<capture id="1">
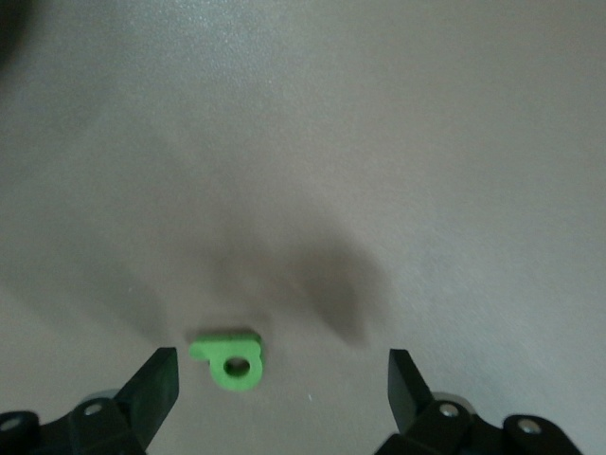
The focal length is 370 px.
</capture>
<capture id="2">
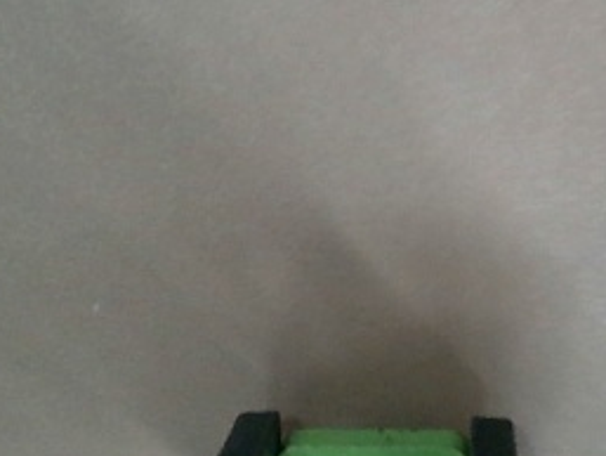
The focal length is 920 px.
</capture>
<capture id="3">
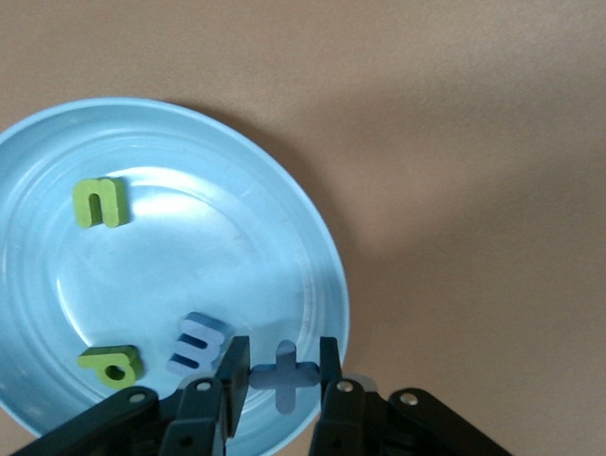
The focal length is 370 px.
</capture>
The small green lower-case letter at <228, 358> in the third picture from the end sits 163 mm from the camera.
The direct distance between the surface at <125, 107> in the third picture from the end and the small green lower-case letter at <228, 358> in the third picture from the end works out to 116 mm.
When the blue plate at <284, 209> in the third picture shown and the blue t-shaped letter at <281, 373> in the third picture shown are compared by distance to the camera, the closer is the blue t-shaped letter.
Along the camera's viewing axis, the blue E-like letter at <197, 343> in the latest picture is 196 mm out.
